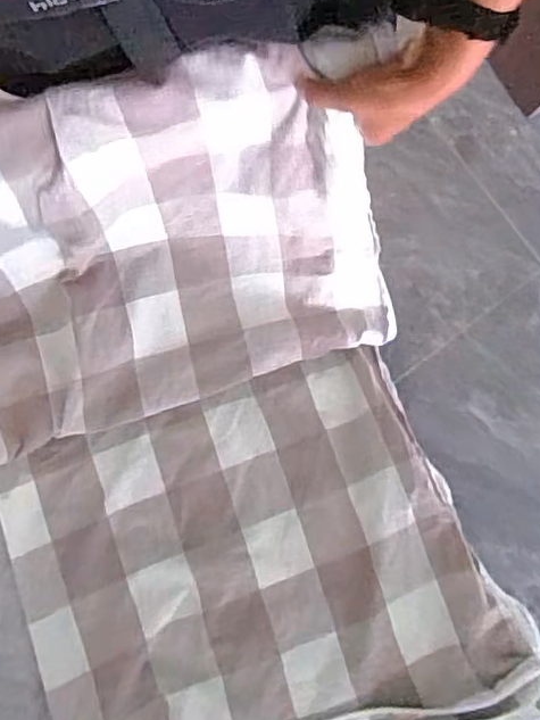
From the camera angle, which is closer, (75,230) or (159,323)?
(75,230)

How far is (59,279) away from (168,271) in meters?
0.109

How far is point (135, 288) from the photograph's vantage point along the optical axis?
0.704 metres

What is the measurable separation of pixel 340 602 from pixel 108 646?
220 millimetres

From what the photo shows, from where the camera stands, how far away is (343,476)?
2.433ft

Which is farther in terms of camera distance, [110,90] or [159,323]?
[159,323]

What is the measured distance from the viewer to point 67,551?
71.0cm

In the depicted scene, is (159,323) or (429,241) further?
(429,241)

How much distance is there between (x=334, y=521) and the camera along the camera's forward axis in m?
0.734

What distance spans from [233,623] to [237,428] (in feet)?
0.575

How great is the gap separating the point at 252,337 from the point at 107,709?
35.7 centimetres

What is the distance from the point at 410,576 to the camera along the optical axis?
2.409 feet

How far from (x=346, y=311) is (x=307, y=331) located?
52mm

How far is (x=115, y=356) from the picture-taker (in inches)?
27.56

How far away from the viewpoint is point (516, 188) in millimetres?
1373

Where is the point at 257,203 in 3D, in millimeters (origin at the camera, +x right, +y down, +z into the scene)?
(-12, -152, 641)

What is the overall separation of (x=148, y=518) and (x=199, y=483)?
5.7 centimetres

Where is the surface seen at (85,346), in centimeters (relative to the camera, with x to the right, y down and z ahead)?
(-18.0, -1.9, 68.8)

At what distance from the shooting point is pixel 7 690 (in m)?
0.707

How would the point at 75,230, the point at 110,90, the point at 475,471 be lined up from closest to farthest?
the point at 110,90 → the point at 75,230 → the point at 475,471

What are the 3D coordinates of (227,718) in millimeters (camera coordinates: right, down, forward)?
(-37, 312, 703)

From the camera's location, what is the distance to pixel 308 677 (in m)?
0.710

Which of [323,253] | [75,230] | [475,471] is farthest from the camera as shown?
[475,471]
